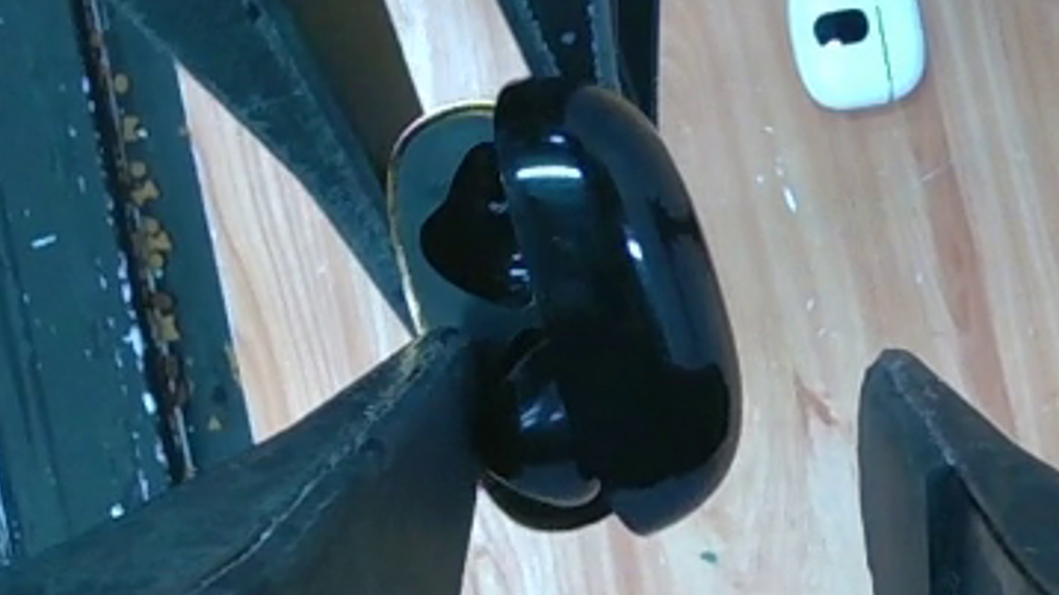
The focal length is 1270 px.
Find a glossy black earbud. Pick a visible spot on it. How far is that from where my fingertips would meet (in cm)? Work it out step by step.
Where the fingertips would meet: pixel (666, 365), depth ≈ 14.9 cm
Glossy black earbud: pixel (542, 217), depth ≈ 13.9 cm
Ahead = object depth - fingertip depth = 13.9 - 14.9 = -1.0 cm
Right of the fingertips ≈ -1.3 cm
Down from the fingertips ≈ -1.7 cm
Distance = √(ahead² + right² + down²) = √((-1.0)² + (-1.3)² + (-1.7)²) = 2.4 cm
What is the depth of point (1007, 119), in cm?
46.2
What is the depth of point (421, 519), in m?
0.118
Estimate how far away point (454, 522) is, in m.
0.132
